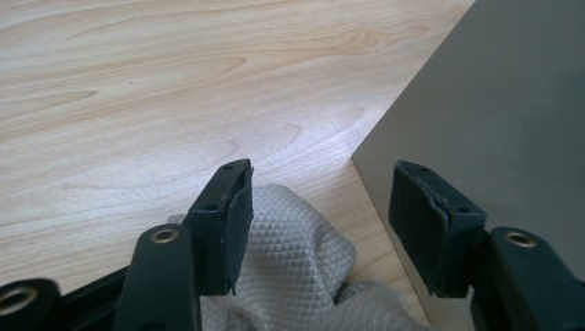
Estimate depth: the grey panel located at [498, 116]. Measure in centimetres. 10.5 cm
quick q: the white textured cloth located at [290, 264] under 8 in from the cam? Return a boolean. True
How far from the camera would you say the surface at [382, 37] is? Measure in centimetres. 24.4 cm
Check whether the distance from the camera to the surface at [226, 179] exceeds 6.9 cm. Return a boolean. True
